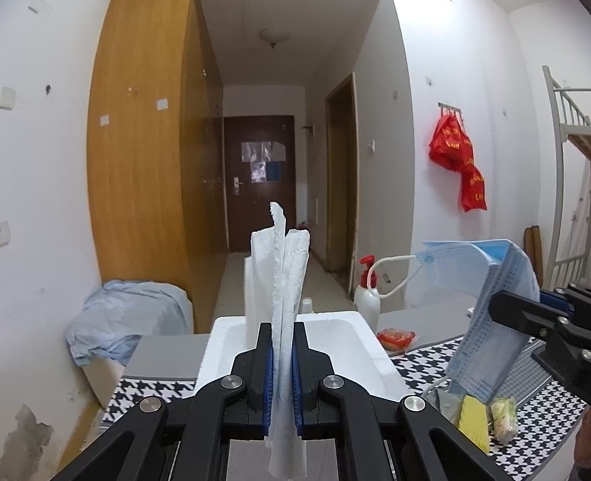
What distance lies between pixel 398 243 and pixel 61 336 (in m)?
1.933

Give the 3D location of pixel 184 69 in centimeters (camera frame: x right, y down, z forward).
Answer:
(-59.9, -97.4, 115.5)

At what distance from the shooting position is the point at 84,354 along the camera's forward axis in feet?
2.588

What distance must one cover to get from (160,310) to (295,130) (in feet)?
10.937

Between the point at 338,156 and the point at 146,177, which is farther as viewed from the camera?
the point at 338,156

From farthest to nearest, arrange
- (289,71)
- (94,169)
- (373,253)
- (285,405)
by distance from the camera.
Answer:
(289,71), (373,253), (94,169), (285,405)

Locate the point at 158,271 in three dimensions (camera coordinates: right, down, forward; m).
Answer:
(-0.763, 0.161, 1.320)

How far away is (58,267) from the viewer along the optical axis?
0.847 metres

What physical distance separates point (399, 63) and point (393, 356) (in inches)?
64.30

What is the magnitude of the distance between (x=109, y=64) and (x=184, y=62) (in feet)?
1.566

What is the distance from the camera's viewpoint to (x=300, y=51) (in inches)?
94.35

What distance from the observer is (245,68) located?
2.809m

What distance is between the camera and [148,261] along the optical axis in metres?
1.298

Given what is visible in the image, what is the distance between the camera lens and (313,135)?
334.4cm

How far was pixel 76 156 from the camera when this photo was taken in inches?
38.63

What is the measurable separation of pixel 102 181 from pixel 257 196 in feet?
8.955

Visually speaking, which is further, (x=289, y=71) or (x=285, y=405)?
(x=289, y=71)

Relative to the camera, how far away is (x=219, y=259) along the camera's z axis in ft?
9.047

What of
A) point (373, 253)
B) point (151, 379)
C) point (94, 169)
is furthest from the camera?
point (373, 253)

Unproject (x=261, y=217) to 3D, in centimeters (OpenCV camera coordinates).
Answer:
(-49.7, -33.6, 389.4)

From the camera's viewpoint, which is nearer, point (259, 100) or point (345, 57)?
point (345, 57)

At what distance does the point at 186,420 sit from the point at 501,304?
155 millimetres

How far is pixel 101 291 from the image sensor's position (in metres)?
1.174
